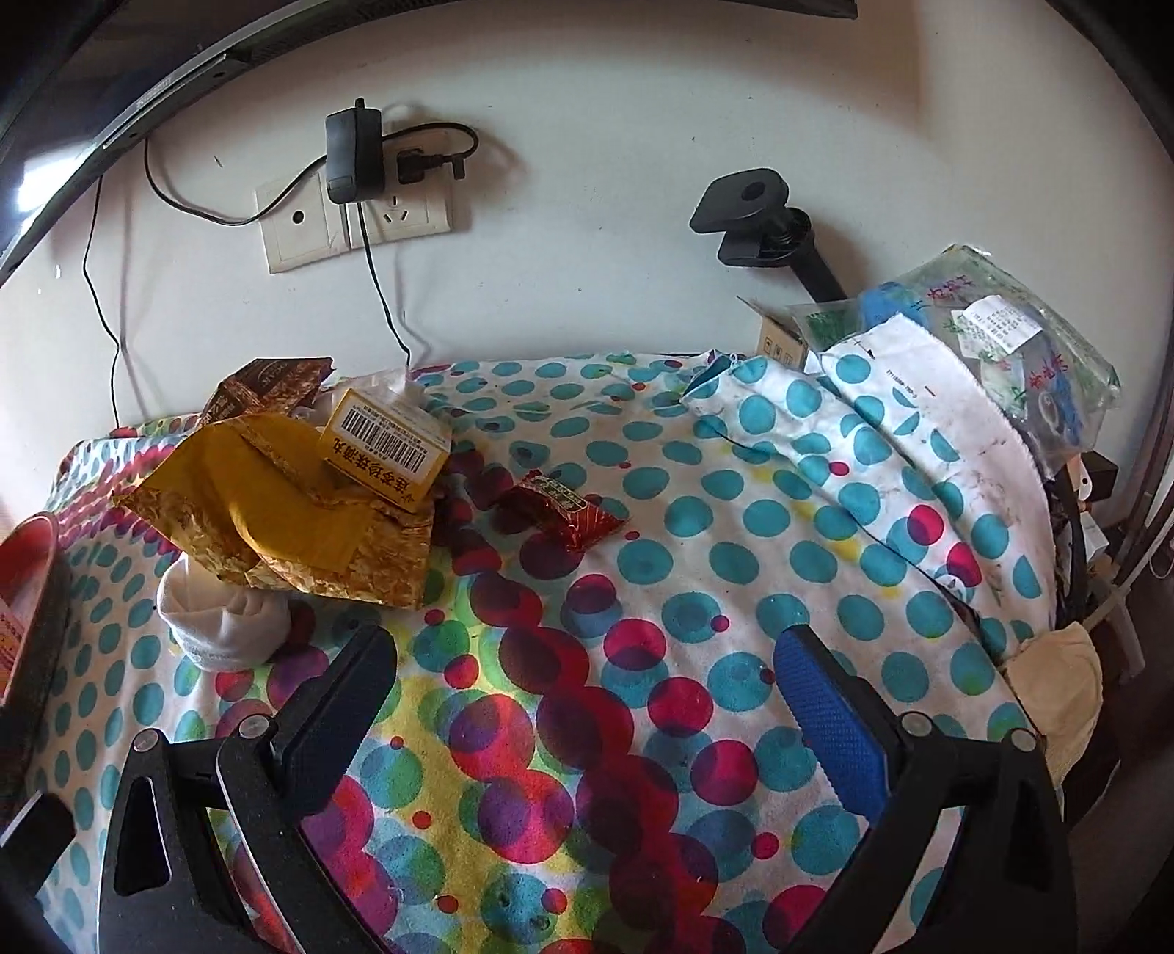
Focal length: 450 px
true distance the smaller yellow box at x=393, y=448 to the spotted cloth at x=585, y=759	13 centimeters
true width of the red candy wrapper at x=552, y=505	2 centimeters
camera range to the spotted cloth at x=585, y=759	13 centimeters
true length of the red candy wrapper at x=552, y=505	5 centimeters
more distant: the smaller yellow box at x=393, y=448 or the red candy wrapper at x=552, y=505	The red candy wrapper
